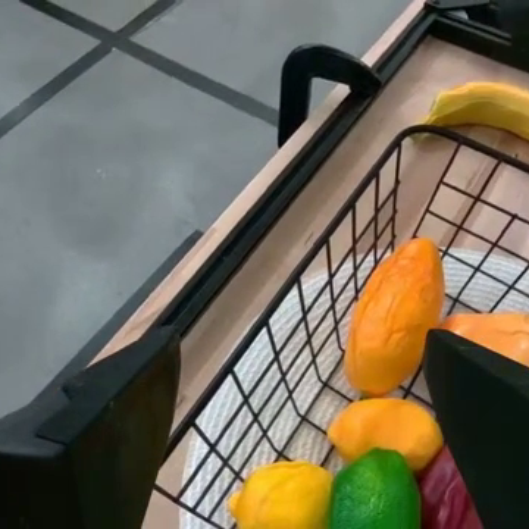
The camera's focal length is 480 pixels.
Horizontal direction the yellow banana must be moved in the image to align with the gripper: left.
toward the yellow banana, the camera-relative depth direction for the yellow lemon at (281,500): farther
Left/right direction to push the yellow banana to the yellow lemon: left.
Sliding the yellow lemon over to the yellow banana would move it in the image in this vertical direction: up.
